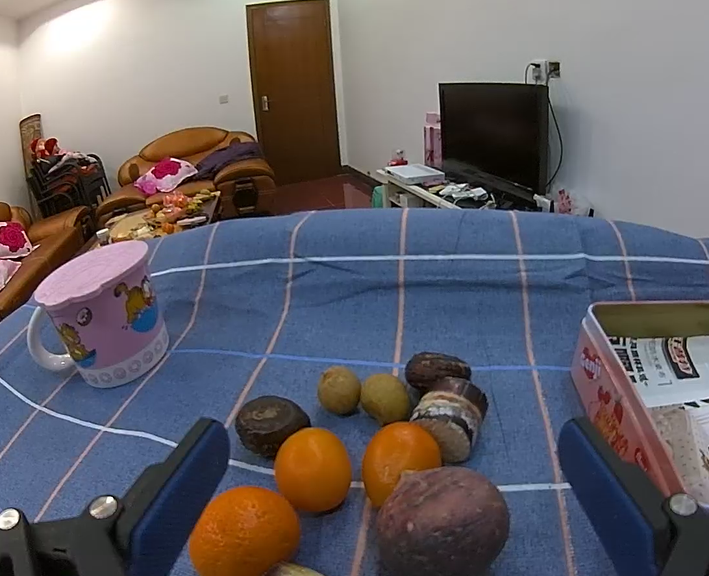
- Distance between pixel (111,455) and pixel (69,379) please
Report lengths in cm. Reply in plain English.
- 12 cm or so.
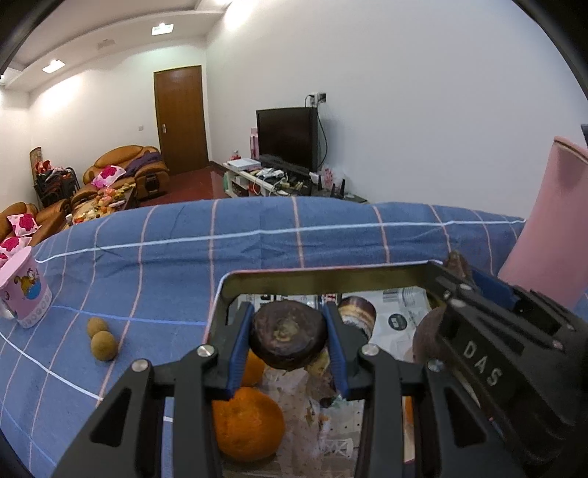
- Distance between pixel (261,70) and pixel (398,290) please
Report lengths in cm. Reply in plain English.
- 240 cm or so.
